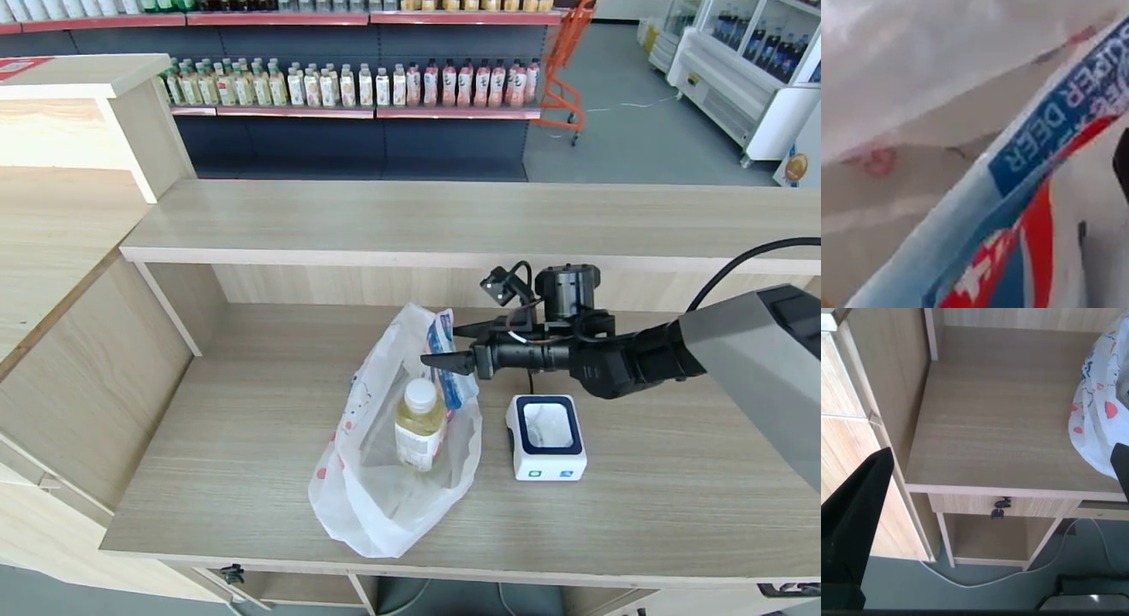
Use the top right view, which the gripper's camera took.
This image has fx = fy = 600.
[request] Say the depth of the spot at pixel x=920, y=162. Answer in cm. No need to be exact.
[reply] Approx. 28 cm.
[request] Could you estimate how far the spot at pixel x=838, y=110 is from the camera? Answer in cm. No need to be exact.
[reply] Approx. 21 cm.
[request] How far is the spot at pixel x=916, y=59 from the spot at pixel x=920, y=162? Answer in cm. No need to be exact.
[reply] Approx. 8 cm.
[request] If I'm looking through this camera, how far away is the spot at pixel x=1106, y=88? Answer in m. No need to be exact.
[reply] Approx. 0.13 m.
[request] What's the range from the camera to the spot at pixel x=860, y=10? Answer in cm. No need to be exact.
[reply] Approx. 19 cm.
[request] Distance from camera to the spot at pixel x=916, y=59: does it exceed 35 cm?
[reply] No.
